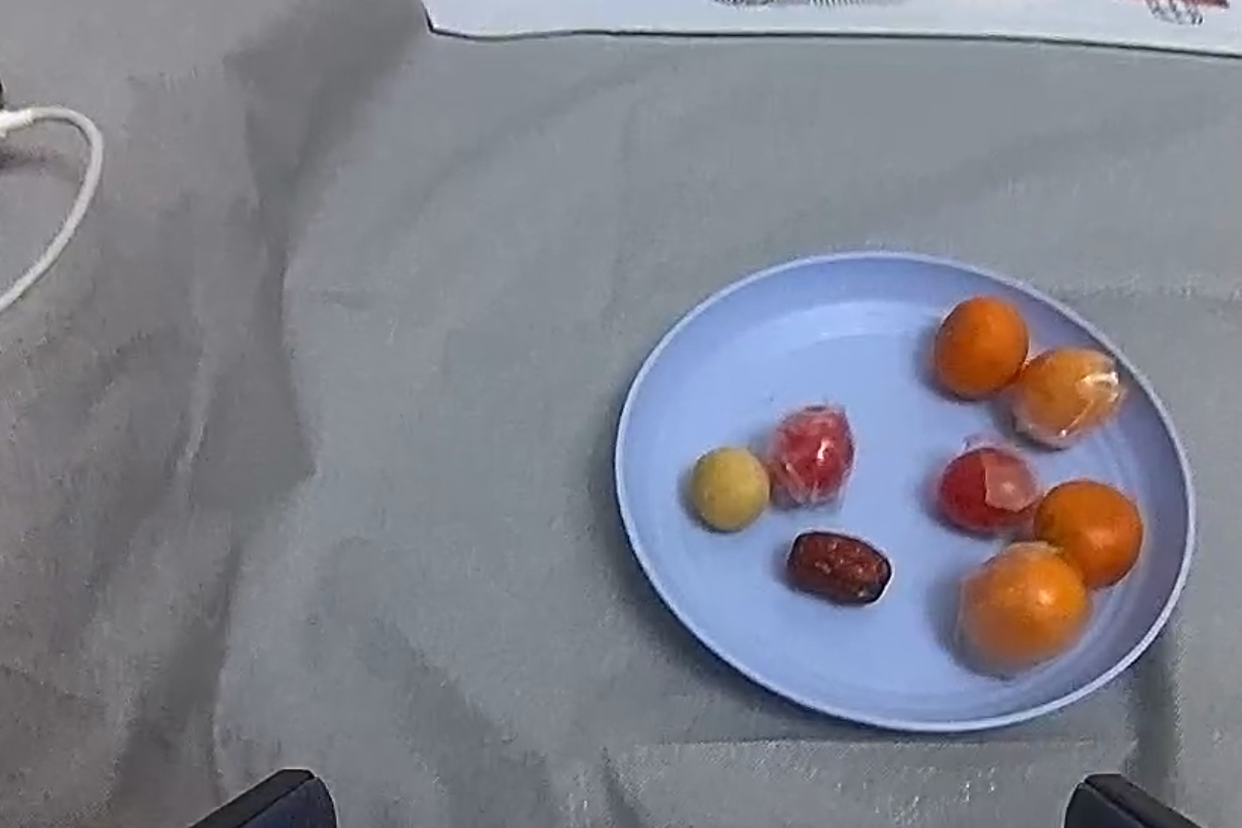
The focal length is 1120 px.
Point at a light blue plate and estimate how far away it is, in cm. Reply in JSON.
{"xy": [845, 323], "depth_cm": 42.0}
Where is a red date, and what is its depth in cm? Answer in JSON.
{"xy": [836, 569], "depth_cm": 35.1}
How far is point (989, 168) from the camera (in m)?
0.487
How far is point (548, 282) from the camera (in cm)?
44.5
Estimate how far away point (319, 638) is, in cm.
35.0
